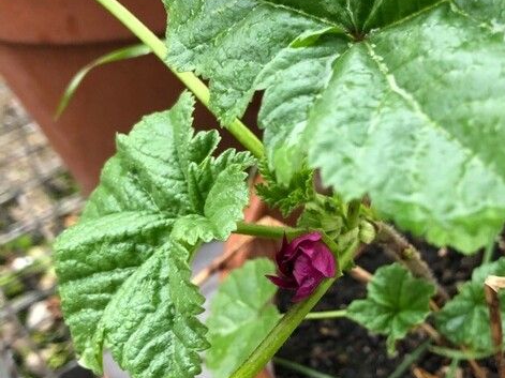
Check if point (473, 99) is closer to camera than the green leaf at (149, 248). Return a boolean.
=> true
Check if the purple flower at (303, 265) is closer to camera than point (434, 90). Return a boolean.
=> false
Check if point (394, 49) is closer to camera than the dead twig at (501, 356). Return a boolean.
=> true
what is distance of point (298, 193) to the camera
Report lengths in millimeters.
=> 382 millimeters
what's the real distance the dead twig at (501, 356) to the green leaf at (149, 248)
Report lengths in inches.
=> 4.9 inches
